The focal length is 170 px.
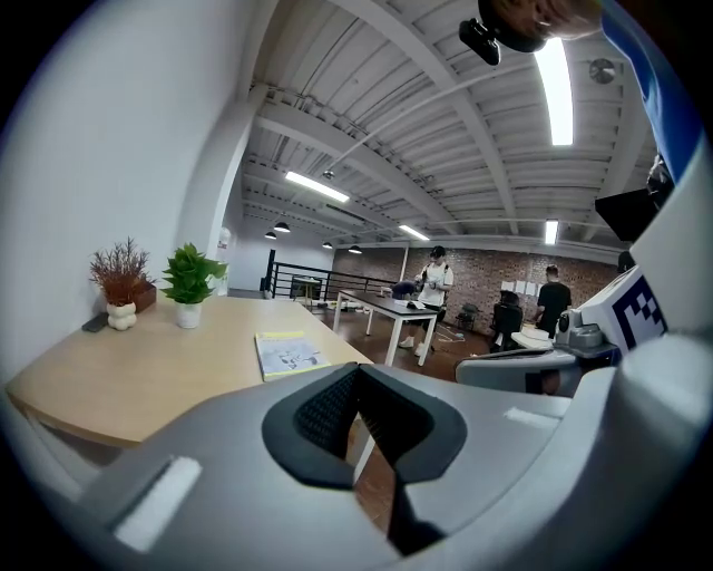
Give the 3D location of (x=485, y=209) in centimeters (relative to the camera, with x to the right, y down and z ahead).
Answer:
(289.7, -164.9, 300.3)

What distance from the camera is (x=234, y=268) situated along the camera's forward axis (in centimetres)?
488.2

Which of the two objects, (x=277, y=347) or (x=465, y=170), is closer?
(x=277, y=347)

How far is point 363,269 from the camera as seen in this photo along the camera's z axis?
20.602 ft

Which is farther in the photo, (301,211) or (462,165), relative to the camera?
(301,211)

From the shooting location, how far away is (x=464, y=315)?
415.9cm

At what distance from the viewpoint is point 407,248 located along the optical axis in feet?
18.529

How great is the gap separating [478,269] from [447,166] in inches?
124.13

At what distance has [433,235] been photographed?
4940 millimetres

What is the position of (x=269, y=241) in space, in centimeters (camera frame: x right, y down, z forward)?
(-299.3, -144.8, 537.1)

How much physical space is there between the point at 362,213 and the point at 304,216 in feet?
6.743

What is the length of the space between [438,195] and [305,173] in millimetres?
2877

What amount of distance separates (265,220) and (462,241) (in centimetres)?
648.4

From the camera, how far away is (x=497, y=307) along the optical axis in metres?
1.823

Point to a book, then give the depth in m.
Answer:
[287, 354], 0.473 m

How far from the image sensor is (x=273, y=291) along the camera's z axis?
3.765 meters

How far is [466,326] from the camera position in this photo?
4123mm

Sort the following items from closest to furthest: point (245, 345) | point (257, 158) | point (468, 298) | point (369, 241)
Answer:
1. point (245, 345)
2. point (257, 158)
3. point (468, 298)
4. point (369, 241)
